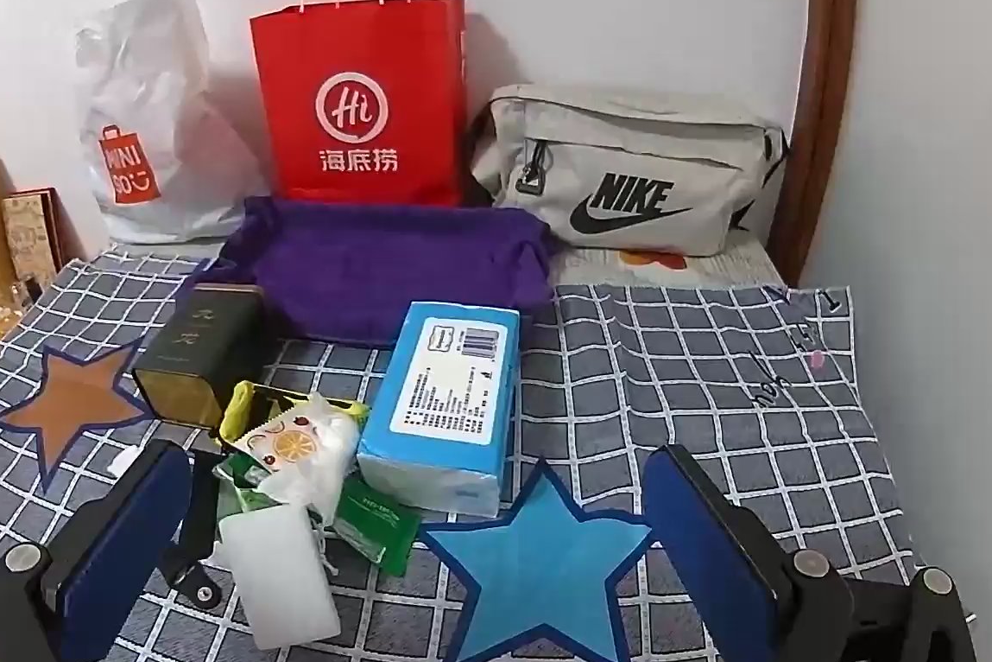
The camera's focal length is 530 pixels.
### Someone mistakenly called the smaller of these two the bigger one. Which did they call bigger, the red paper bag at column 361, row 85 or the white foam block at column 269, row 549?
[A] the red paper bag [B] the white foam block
[B]

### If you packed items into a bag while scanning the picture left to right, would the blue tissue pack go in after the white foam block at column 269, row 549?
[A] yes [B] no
[A]

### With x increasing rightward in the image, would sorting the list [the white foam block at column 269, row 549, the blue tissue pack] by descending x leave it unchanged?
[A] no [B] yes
[A]

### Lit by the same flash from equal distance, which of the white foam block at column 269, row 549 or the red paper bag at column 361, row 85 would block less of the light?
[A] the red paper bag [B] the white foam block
[B]

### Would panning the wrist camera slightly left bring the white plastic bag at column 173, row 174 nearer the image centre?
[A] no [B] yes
[B]

